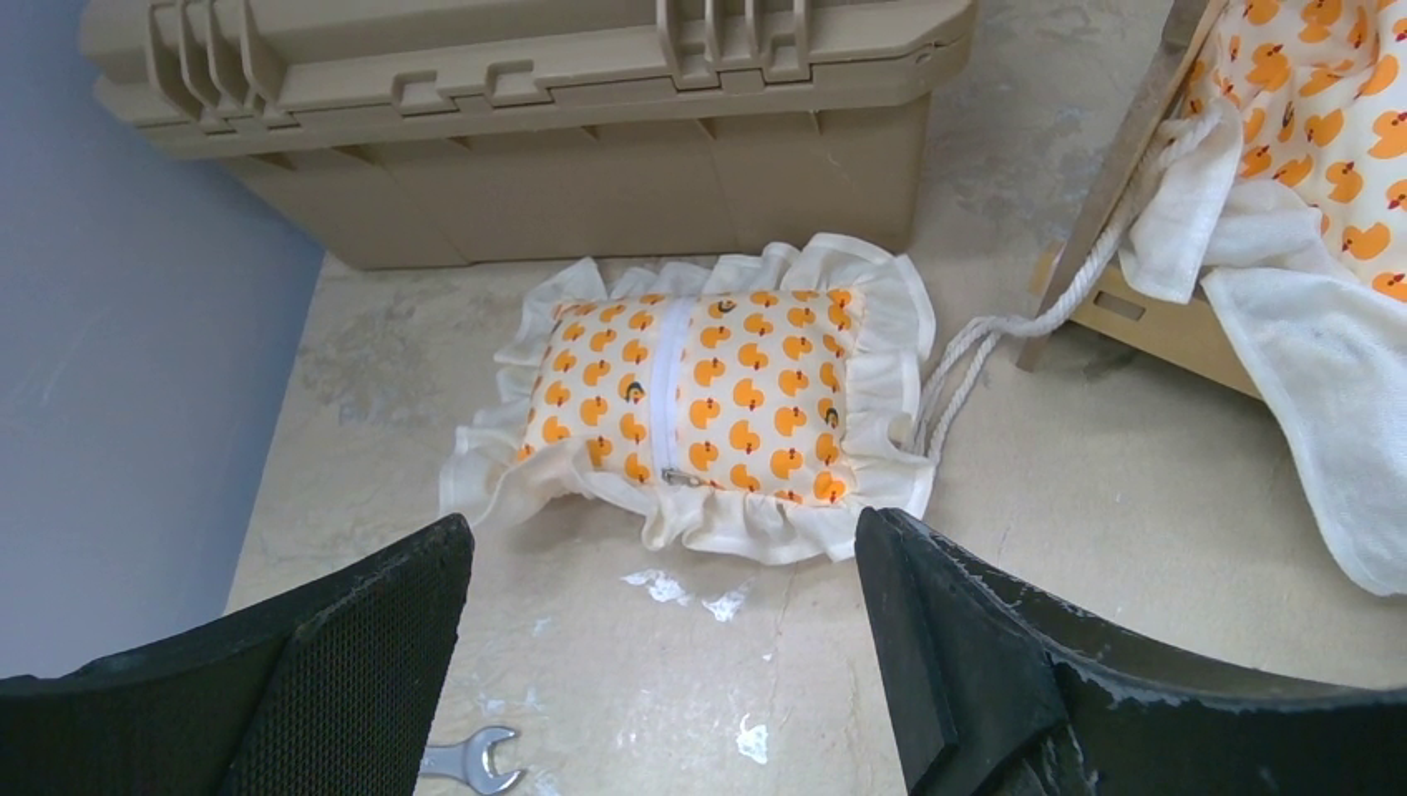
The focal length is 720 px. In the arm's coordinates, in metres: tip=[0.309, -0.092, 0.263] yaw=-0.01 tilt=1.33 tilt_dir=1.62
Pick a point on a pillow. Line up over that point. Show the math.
Pillow: pixel (710, 388)
Where the gripper would land: (800, 669)
Gap right in the image ≈ -0.033 m
Gap up in the image ≈ 0.130 m
Image right, in the arm's axes = (cos(yaw), sin(yaw)) = (cos(-0.01), sin(-0.01)) = (1.000, -0.010)
Image up, in the arm's axes = (-sin(yaw), cos(yaw)) = (0.010, 1.000)
Move = gap right × image right + gap up × image up = -0.033 × (1.000, -0.010) + 0.130 × (0.010, 1.000) = (-0.032, 0.130) m
Target = tip + move = (0.309, -0.092) + (-0.032, 0.130) = (0.277, 0.038) m
Distance to move = √((-0.032)² + 0.130²) = 0.134 m
Already lined up (within 0.02 m)? 0.134 ≥ 0.02, so no
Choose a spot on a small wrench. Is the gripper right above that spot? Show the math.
Small wrench: pixel (462, 762)
Where the gripper would land: (800, 669)
Gap right in the image ≈ -0.182 m
Gap up in the image ≈ -0.044 m
Image right, in the arm's axes = (cos(yaw), sin(yaw)) = (cos(-0.01), sin(-0.01)) = (1.000, -0.010)
Image up, in the arm's axes = (-sin(yaw), cos(yaw)) = (0.010, 1.000)
Move = gap right × image right + gap up × image up = -0.182 × (1.000, -0.010) + (-0.044) × (0.010, 1.000) = (-0.182, -0.042) m
Target = tip + move = (0.309, -0.092) + (-0.182, -0.042) = (0.127, -0.134) m
Distance to move = √((-0.182)² + (-0.042)²) = 0.187 m
Lined up (within 0.02 m)? 0.187 ≥ 0.02, so no
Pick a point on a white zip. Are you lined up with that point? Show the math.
White zip: pixel (676, 314)
Where the gripper would land: (800, 669)
Gap right in the image ≈ -0.053 m
Gap up in the image ≈ 0.179 m
Image right, in the arm's axes = (cos(yaw), sin(yaw)) = (cos(-0.01), sin(-0.01)) = (1.000, -0.010)
Image up, in the arm's axes = (-sin(yaw), cos(yaw)) = (0.010, 1.000)
Move = gap right × image right + gap up × image up = -0.053 × (1.000, -0.010) + 0.179 × (0.010, 1.000) = (-0.051, 0.180) m
Target = tip + move = (0.309, -0.092) + (-0.051, 0.180) = (0.258, 0.088) m
Distance to move = √((-0.051)² + 0.180²) = 0.187 m
Lined up (within 0.02 m)? 0.187 ≥ 0.02, so no
